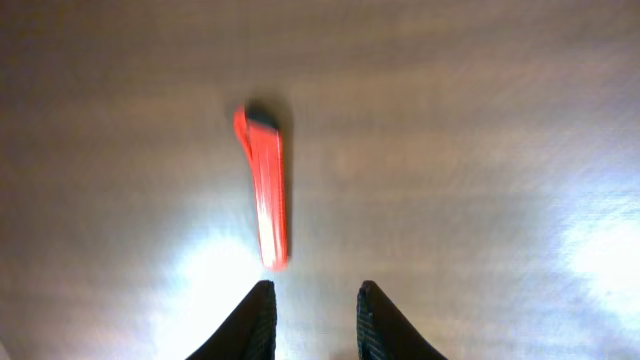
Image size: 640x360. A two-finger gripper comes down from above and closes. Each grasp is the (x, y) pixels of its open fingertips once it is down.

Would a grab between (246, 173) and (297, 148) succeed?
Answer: Yes

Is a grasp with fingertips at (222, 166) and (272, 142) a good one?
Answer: No

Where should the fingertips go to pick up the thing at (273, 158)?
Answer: [[245, 190], [298, 190]]

